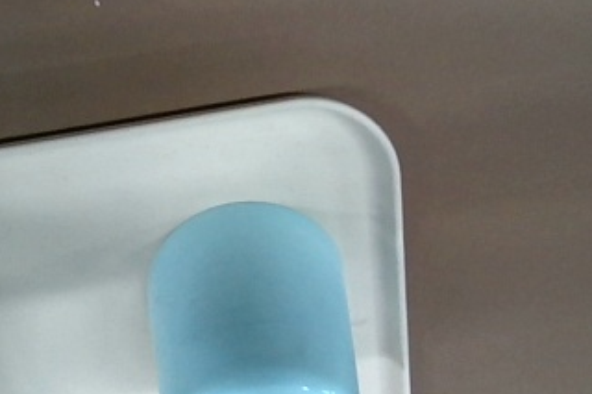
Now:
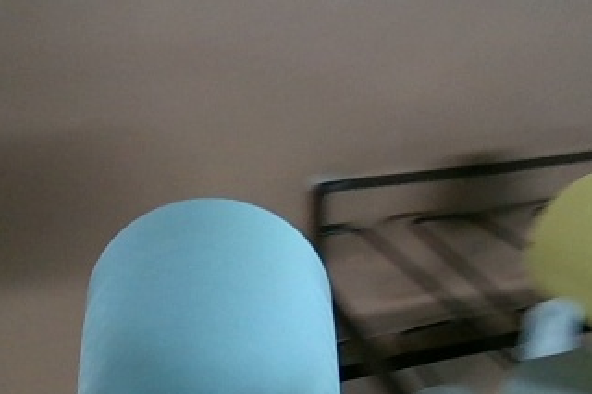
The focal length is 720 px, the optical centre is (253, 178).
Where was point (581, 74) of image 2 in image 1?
out of view
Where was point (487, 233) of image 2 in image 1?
out of view
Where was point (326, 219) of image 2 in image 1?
out of view
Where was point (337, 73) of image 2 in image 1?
out of view
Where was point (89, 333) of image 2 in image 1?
moved
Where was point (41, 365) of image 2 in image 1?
[529, 368]
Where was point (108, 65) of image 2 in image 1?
out of view
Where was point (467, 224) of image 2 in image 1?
out of view
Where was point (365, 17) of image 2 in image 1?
out of view
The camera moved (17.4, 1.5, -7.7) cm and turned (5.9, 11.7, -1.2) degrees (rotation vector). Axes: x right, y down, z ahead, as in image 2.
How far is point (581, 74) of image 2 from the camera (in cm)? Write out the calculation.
Same point in image 1: out of view, so can't triangulate
Estimated depth ≈ 43.9 cm
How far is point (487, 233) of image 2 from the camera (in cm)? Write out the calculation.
Same point in image 1: out of view, so can't triangulate
Estimated depth ≈ 45.5 cm
